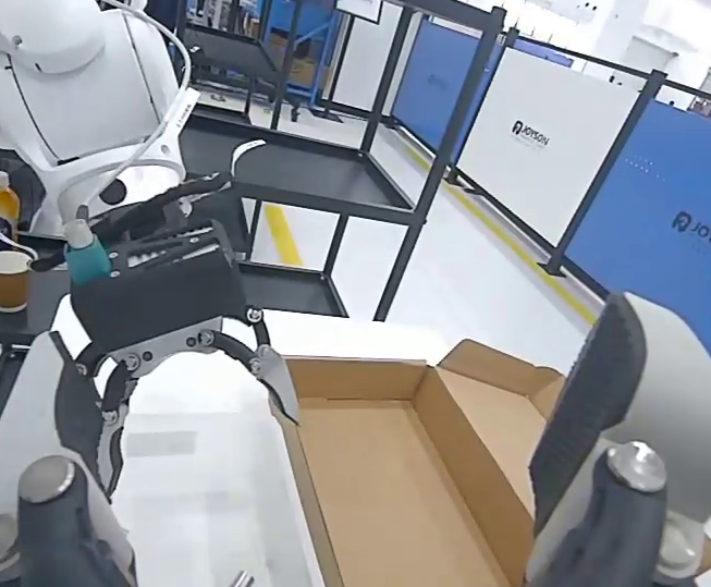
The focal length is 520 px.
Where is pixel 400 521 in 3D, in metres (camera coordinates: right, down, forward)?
(0.043, 0.235, 0.541)

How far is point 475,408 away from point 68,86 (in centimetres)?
54.3

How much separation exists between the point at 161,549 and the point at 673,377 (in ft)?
1.501

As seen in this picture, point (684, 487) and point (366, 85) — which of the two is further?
point (366, 85)

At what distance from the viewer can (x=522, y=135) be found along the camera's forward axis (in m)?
2.953

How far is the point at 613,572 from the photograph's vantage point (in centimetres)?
6.8

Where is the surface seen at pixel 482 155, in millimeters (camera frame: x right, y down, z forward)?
(784, -830, 3262)

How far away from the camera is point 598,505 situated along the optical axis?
7.4 centimetres

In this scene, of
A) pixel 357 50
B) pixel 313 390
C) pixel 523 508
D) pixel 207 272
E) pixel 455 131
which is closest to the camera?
pixel 207 272

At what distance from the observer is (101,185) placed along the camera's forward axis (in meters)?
0.289

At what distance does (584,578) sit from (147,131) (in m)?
0.323

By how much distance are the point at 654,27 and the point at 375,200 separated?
17.193 feet

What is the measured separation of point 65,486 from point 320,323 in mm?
680

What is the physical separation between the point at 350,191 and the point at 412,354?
0.327 meters

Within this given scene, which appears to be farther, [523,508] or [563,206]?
[563,206]

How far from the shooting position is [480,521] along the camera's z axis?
1.846 feet

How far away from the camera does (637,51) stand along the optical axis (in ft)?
15.770

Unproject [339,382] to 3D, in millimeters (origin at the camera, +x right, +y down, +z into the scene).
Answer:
(-23, 116, 653)

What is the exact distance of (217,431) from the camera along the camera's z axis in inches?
21.63

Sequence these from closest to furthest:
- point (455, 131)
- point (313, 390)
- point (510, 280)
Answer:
point (313, 390), point (455, 131), point (510, 280)

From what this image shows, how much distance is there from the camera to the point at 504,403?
2.288ft

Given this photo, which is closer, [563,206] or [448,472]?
[448,472]

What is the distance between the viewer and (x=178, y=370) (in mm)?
602
